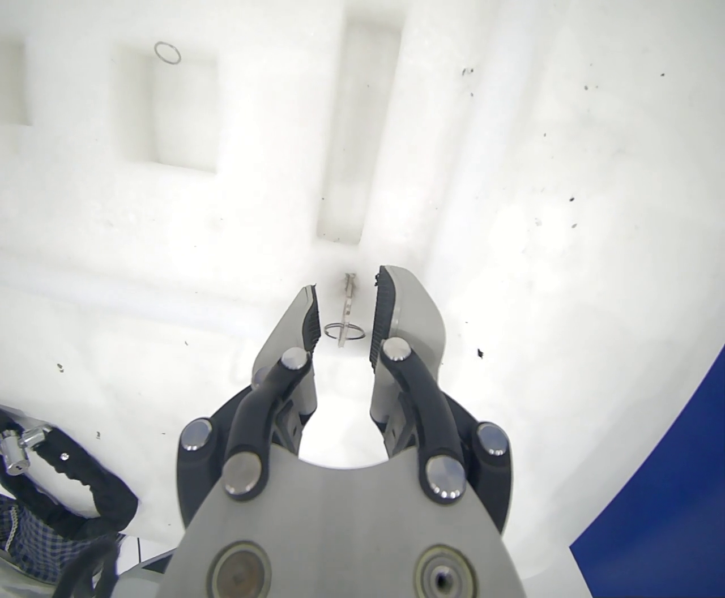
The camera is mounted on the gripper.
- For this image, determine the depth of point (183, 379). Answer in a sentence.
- Measured from the camera, point (183, 379) is 21.7 centimeters away.
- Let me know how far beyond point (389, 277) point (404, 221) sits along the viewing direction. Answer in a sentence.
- How much farther point (404, 221) is than point (389, 277) from the camera: 2.3 centimeters.
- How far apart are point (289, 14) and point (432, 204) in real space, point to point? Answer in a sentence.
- A straight line from point (289, 14) to point (432, 204) would be 9.8 centimeters long.
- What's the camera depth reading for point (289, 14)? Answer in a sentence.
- The scene depth at point (289, 14) is 10.2 centimeters.
